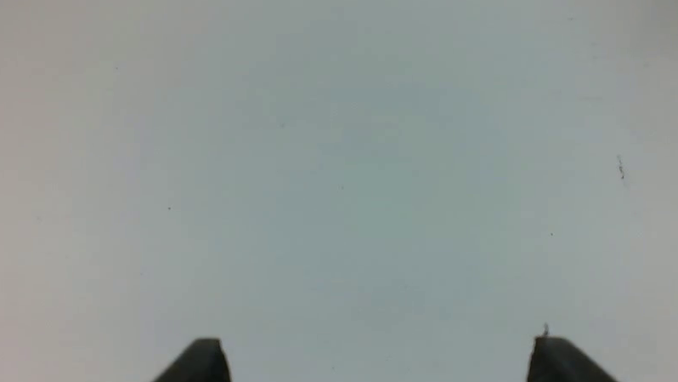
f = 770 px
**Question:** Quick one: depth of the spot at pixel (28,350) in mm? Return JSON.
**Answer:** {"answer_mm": 289}

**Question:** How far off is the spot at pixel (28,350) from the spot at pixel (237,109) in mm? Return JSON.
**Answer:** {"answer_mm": 163}

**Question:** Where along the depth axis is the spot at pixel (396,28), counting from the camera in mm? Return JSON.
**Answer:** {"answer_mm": 455}

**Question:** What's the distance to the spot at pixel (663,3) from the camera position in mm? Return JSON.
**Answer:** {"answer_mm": 459}

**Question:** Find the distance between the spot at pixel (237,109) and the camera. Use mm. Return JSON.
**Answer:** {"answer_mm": 401}

